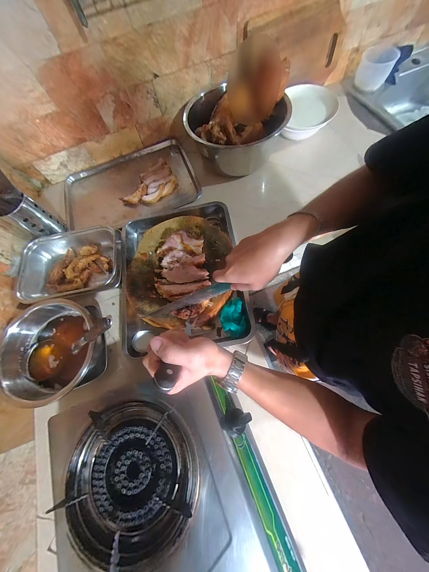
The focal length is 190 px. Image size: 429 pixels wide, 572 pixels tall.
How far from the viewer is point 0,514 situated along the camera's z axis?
36.8 centimetres

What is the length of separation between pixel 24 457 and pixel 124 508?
29.2 centimetres

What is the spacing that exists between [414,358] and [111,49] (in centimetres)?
93.2

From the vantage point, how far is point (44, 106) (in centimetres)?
58.1

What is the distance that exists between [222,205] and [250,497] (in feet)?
2.230

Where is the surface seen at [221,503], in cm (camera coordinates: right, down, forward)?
(1.1, 37.2, 33.0)

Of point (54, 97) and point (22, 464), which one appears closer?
point (22, 464)

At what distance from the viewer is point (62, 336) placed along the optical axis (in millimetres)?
510

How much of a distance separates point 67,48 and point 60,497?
102.0 cm

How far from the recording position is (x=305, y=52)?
2.070 feet

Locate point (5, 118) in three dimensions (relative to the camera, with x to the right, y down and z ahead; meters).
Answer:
(-0.620, -0.498, 0.572)

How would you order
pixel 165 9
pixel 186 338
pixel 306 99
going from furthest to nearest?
pixel 306 99
pixel 165 9
pixel 186 338

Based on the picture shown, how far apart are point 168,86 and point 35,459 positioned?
3.698 feet

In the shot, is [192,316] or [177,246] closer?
[192,316]

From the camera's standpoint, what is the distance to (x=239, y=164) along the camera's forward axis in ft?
2.030

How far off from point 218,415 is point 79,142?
0.964 metres

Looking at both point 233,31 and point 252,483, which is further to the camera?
point 233,31

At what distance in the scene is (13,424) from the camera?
0.441m

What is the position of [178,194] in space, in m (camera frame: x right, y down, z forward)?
(-0.130, -0.334, 0.702)

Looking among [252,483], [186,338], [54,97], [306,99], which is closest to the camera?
[186,338]

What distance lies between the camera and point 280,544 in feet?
1.075

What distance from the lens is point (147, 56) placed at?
570mm

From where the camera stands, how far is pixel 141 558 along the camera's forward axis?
0.308m
